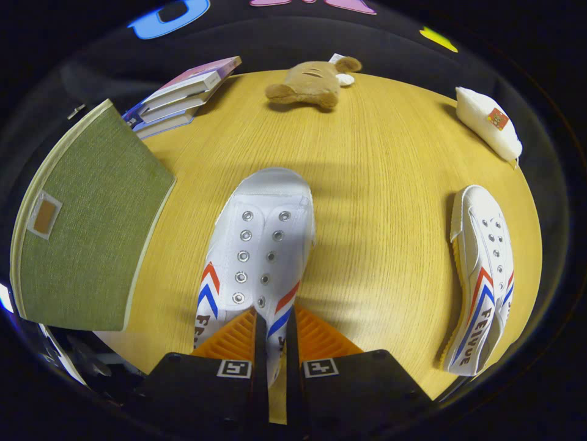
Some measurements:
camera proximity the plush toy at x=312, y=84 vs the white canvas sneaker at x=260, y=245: white canvas sneaker
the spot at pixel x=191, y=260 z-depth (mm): 197
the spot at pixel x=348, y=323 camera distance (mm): 155
